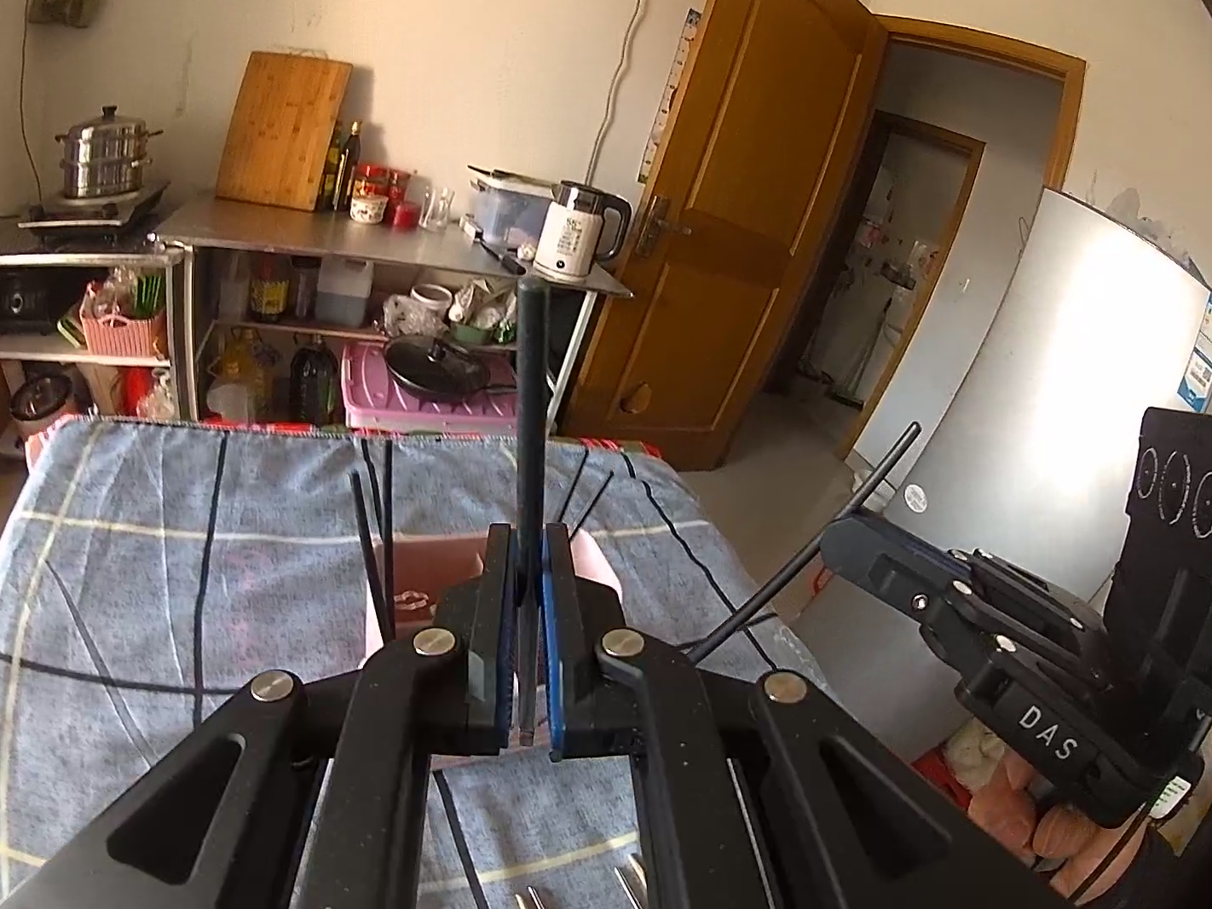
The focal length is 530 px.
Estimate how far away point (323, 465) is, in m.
0.51
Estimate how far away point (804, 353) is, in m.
3.19
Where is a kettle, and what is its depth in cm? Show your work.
Location: (573, 243)
Edges: (568, 280), (597, 189)
Size in pixels = √((597 − 568)² + (280 − 189)²) = 96 px
True size ≈ 23.9 cm
Depth = focal length × true size ÷ size in pixels = 530 × 23.9 ÷ 96 = 131.9 cm
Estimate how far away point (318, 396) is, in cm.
155.9
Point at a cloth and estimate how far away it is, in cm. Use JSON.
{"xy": [128, 647], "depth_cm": 27.1}
